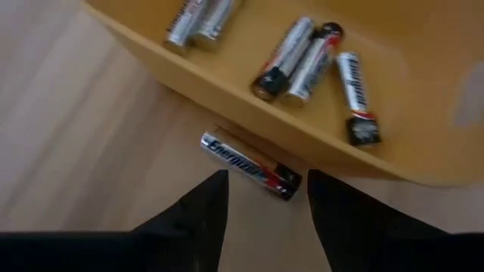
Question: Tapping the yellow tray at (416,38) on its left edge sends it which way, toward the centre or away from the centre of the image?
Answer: Away from the centre.

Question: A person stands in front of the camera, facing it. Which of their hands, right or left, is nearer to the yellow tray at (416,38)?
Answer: Left.

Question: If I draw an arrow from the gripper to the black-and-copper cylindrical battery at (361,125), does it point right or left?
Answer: Right.

